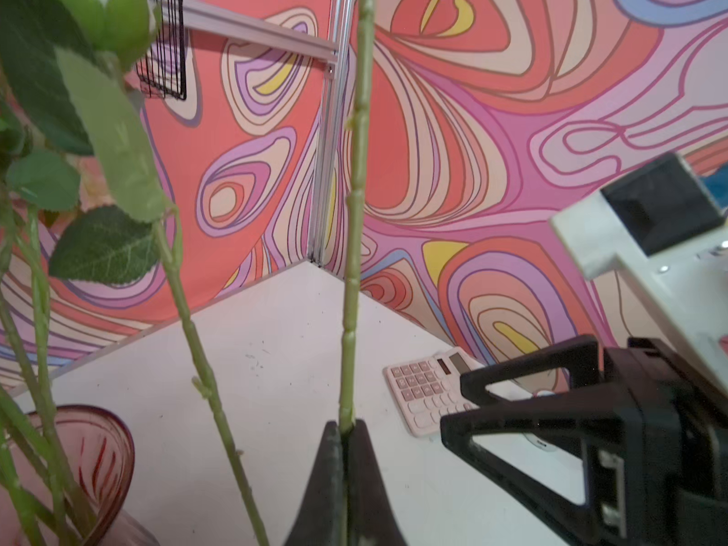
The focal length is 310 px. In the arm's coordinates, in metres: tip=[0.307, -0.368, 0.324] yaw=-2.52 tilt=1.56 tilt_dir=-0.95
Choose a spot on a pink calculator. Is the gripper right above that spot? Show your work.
Pink calculator: at (422, 381)
Where the gripper would land: (338, 441)
Error right in the picture ~ 0.185 m
Error up in the picture ~ 0.303 m
Picture right, in the arm's axes = (cos(yaw), sin(yaw)) = (cos(-2.52), sin(-2.52)) = (-0.813, -0.582)
Picture up, in the arm's axes = (-sin(yaw), cos(yaw)) = (0.582, -0.813)
Move = error right * picture right + error up * picture up = 0.185 * (-0.813, -0.582) + 0.303 * (0.582, -0.813) = (0.026, -0.354) m
Target = tip + move = (0.307, -0.368) + (0.026, -0.354) = (0.333, -0.722) m
Distance to move = sqrt(0.026**2 + (-0.354)**2) = 0.355 m
Lined up (within 0.02 m)? 0.355 >= 0.02, so no
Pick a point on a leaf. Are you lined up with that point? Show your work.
Leaf: at (107, 245)
Where the gripper would land: (338, 441)
Error right in the picture ~ -0.089 m
Error up in the picture ~ 0.042 m
Picture right, in the arm's axes = (cos(yaw), sin(yaw)) = (cos(-2.52), sin(-2.52)) = (-0.813, -0.582)
Picture up, in the arm's axes = (-sin(yaw), cos(yaw)) = (0.582, -0.813)
Move = error right * picture right + error up * picture up = -0.089 * (-0.813, -0.582) + 0.042 * (0.582, -0.813) = (0.097, 0.018) m
Target = tip + move = (0.307, -0.368) + (0.097, 0.018) = (0.404, -0.350) m
Distance to move = sqrt(0.097**2 + 0.018**2) = 0.099 m
Lined up (within 0.02 m)? 0.099 >= 0.02, so no
